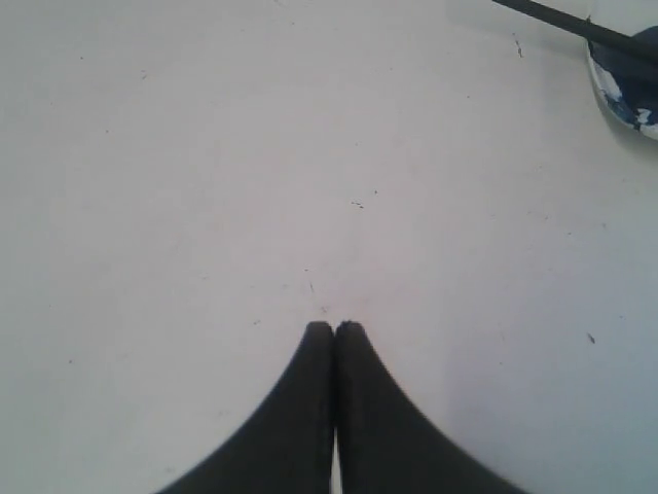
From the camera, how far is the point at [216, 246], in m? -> 0.30
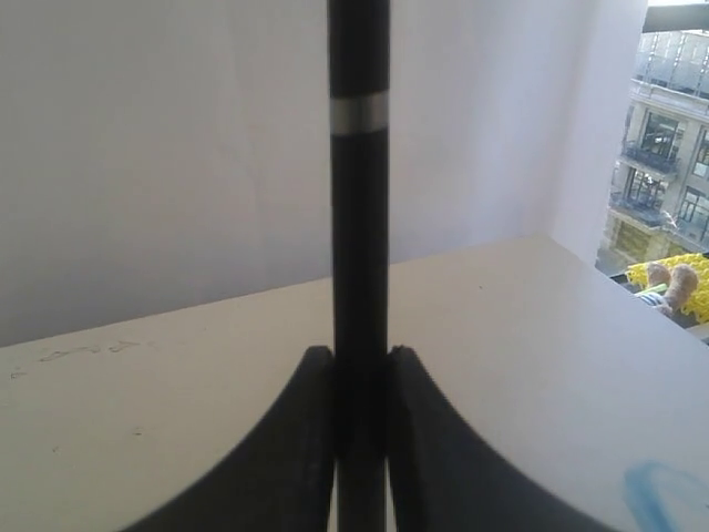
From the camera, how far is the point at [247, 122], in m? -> 0.49
